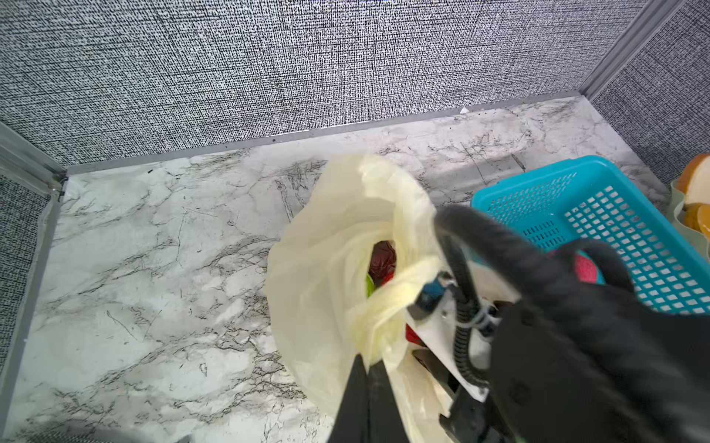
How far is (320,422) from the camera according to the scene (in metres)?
0.298

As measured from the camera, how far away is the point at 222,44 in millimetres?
362

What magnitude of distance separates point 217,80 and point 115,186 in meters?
0.233

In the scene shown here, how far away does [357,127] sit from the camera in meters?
0.505

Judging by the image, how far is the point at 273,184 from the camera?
43.2cm

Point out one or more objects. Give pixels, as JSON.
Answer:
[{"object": "plastic bag", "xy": [327, 249]}]

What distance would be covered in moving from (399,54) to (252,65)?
255mm

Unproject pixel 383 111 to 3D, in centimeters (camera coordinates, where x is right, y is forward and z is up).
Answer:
(4.5, 53.6, 23.1)

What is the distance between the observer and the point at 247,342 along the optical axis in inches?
12.87

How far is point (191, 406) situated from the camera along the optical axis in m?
0.293

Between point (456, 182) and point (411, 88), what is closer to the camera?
point (456, 182)

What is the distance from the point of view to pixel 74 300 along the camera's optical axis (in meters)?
0.329

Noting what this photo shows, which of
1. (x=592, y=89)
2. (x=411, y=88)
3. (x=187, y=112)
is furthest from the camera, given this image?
(x=592, y=89)

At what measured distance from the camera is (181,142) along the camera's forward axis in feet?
1.493

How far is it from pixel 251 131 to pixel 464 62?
1.466 ft

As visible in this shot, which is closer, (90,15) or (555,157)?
(90,15)

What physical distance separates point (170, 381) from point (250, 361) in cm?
9.4

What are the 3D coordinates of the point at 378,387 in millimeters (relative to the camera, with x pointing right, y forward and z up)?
(5, 75, -46)
